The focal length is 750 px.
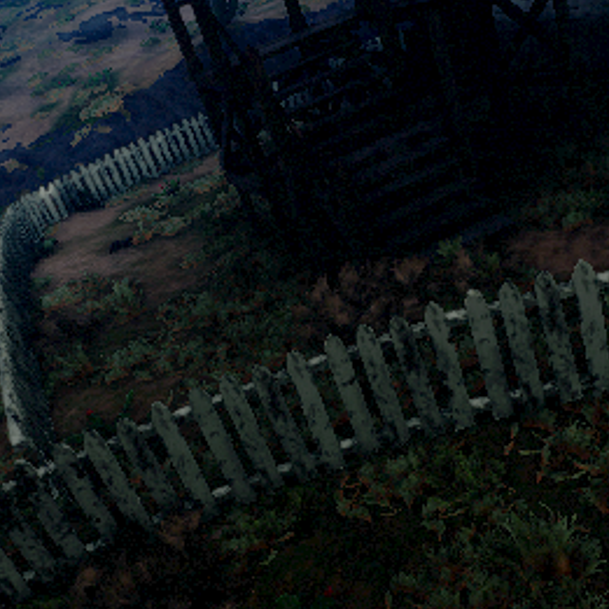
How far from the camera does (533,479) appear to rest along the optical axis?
4.76 m

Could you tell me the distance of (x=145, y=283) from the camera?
37.4ft

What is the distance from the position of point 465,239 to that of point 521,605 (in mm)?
4794

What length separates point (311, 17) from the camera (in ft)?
80.1

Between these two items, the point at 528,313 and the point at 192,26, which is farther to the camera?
the point at 192,26

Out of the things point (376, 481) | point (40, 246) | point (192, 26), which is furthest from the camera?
point (192, 26)

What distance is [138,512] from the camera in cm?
528

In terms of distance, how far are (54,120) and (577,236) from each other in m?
19.9

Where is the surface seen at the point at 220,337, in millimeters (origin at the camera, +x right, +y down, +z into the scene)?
(-951, 416, 8495)

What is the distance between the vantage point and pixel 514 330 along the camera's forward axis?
504cm

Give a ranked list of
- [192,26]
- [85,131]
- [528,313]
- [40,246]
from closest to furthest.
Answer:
[528,313]
[40,246]
[85,131]
[192,26]

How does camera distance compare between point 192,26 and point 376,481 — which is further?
point 192,26

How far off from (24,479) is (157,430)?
37.4 inches

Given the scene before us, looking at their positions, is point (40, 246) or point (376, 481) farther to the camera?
point (40, 246)

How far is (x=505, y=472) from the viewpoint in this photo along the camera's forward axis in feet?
15.7

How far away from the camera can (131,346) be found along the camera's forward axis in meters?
8.86

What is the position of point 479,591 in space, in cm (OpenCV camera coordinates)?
(96, 159, 394)

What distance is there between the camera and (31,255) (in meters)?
15.5

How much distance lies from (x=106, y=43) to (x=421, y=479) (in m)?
27.5

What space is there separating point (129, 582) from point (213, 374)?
303 centimetres

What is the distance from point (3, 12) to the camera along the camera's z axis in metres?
36.2

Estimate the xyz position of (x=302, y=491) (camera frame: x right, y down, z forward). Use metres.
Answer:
(-0.02, 1.41, 5.43)

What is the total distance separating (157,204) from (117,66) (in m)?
11.4
